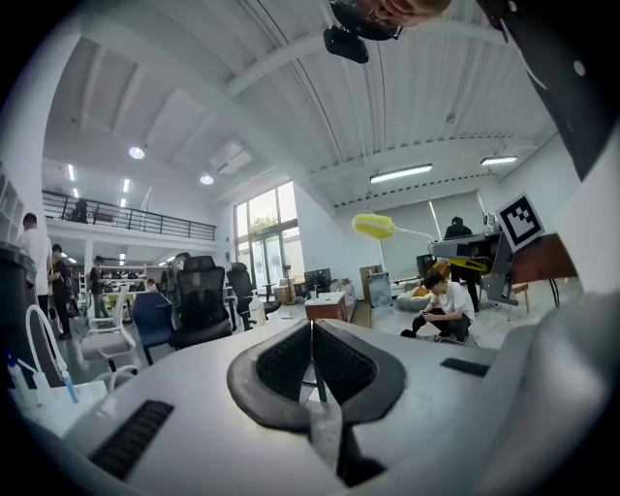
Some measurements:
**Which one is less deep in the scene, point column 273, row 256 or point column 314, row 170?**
Point column 314, row 170 is closer.

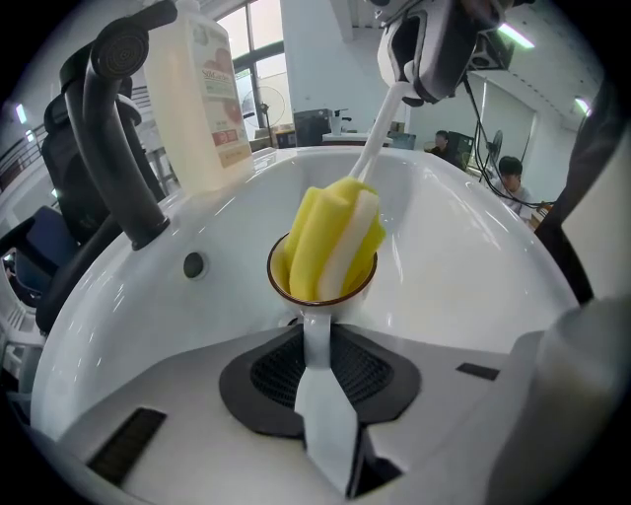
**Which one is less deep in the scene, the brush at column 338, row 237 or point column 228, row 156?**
The brush at column 338, row 237 is closer.

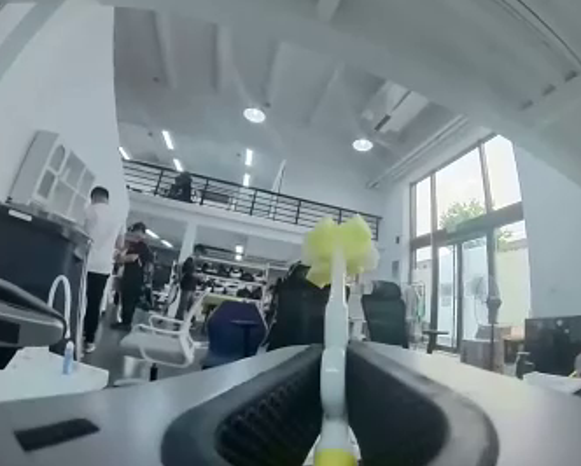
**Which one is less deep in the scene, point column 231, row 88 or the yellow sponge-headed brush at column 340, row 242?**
The yellow sponge-headed brush at column 340, row 242 is closer.

